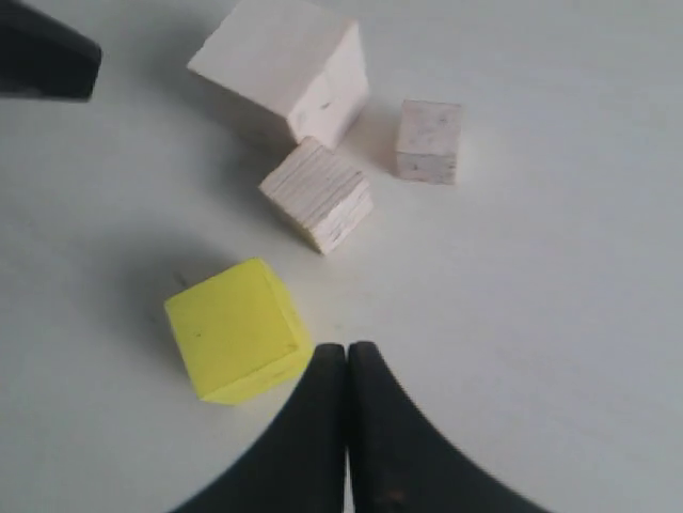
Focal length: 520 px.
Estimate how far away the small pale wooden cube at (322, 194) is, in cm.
34.7
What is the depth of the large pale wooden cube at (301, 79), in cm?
35.3
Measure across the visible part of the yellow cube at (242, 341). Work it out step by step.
Actual span: about 7.6 cm
Opposite edges: (212, 278), (265, 390)
Span in pixels = sqrt((265 - 212)^2 + (390 - 278)^2) = 124 px
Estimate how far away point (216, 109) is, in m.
0.378
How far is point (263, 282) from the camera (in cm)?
29.6
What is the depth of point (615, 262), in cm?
32.9
